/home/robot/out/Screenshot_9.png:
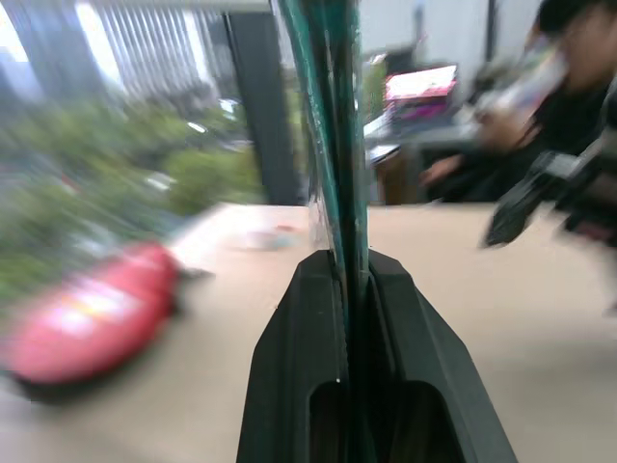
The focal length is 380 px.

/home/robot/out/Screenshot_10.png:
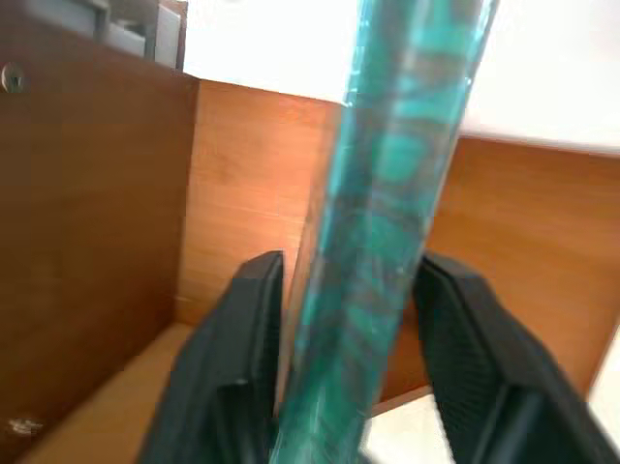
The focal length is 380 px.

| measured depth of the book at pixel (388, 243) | 7.6 cm |
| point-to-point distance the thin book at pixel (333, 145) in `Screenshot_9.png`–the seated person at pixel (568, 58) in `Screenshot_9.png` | 107.7 cm |
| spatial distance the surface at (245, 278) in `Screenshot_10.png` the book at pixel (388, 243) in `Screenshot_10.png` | 3.2 cm |
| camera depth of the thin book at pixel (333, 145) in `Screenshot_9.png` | 7.6 cm |
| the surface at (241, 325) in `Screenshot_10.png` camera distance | 7.0 cm |
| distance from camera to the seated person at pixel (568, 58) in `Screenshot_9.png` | 87.7 cm |
